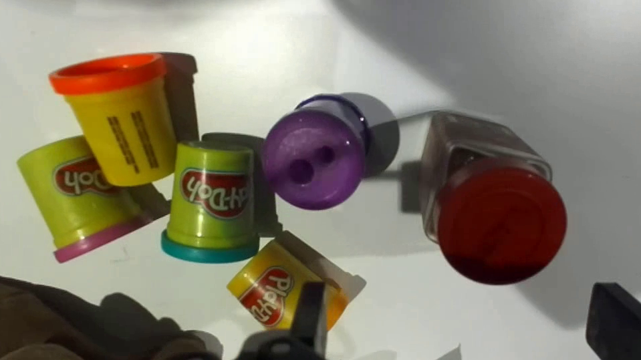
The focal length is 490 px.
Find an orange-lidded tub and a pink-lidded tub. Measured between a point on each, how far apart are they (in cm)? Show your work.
Orange-lidded tub: pixel (120, 123), depth ≈ 22.6 cm
Pink-lidded tub: pixel (67, 196), depth ≈ 24.4 cm
Difference in the image plane ≈ 4.8 cm
Depth difference = 24.4 - 22.6 = 1.8 cm
Straight-line distance = √(difference in the image plane² + depth difference²) = √(4.8² + 1.8²) = 5.1 cm
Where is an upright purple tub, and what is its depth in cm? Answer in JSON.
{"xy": [316, 159], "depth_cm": 21.2}
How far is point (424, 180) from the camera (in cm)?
23.9
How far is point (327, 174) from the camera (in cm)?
21.5
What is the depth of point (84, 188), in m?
0.25
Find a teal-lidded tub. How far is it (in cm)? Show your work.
Position in the image: (212, 203)
Edges: (172, 194), (254, 209)
Size in the image = √((254 - 172)² + (209 - 194)²) = 83 px
Real size ≈ 4.0 cm
Depth = focal length · real size / size in the image = 490 · 4.0 / 83 = 23.6 cm
